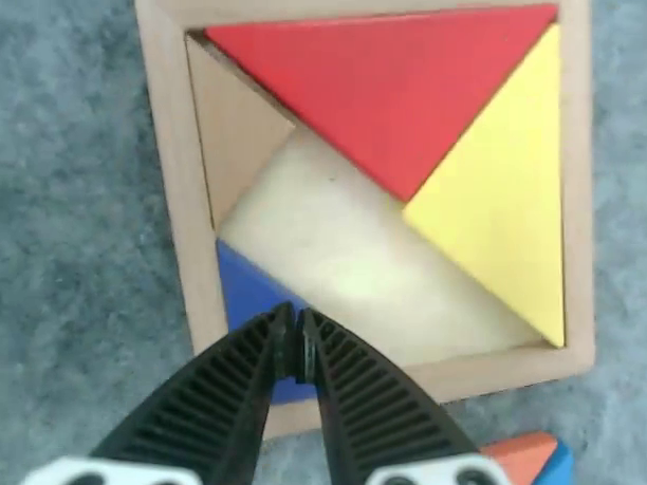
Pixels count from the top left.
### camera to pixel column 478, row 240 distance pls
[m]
Depth: 0.138 metres.

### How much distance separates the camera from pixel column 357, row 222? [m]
Looks like 0.140 metres.

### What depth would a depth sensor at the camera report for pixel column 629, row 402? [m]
It's 0.166 metres away.

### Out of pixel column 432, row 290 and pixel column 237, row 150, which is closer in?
Pixel column 237, row 150 is closer to the camera.

